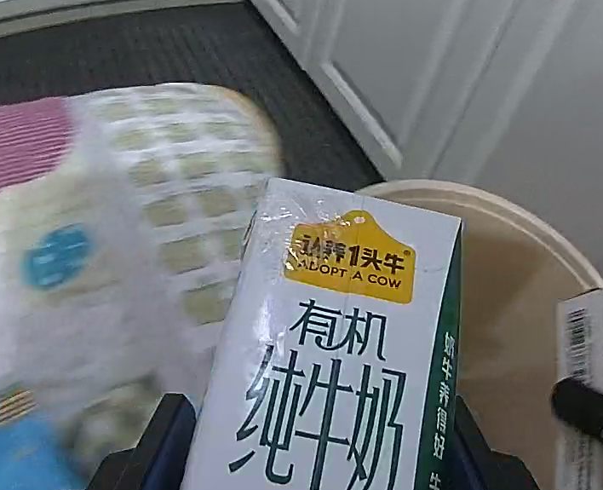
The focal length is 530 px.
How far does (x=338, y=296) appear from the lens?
105 mm

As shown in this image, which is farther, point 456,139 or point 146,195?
point 456,139

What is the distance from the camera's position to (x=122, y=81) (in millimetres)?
1106

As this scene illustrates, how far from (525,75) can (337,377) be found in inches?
25.02

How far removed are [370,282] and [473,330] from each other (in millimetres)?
390

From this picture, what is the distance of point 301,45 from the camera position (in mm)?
1143

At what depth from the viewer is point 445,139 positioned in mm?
790

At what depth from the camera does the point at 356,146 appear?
3.560ft

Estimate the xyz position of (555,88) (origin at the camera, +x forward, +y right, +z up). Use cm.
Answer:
(57.1, 30.9, 19.7)

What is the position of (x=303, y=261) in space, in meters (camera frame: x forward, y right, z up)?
(0.109, 0.000, -0.003)

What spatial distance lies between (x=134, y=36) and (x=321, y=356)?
4.381 feet

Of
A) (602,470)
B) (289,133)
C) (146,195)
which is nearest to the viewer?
(602,470)

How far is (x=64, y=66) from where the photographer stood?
1.111 meters

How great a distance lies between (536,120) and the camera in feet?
2.011

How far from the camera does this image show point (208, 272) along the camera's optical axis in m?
0.215

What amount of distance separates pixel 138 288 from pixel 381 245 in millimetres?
127

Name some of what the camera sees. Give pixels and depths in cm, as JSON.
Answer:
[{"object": "light milk carton", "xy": [312, 407], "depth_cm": 9.3}]

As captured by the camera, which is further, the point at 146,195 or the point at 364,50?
the point at 364,50
